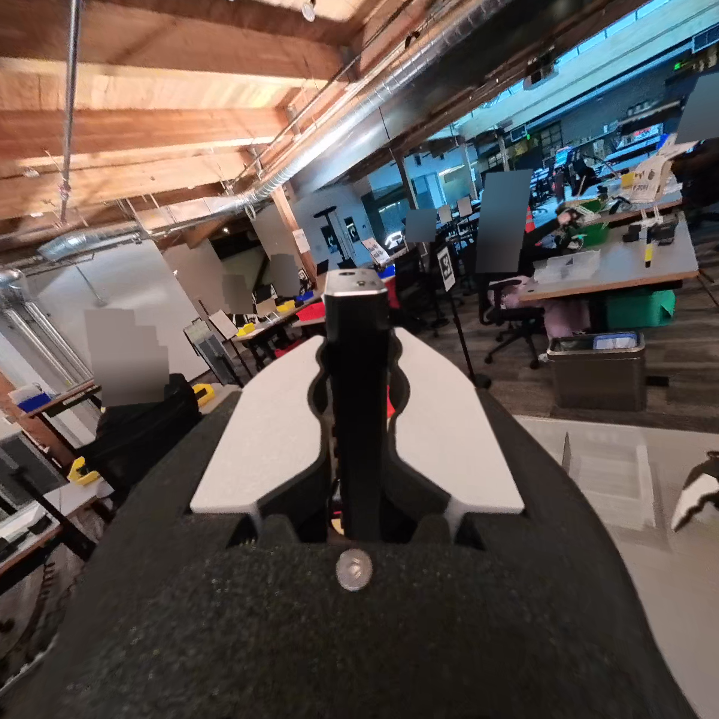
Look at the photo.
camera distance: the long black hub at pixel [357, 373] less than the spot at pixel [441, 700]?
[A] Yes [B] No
B
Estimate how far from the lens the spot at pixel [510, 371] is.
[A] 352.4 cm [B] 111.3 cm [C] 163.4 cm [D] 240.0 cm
D
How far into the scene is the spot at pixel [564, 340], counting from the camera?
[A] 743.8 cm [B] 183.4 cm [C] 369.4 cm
B
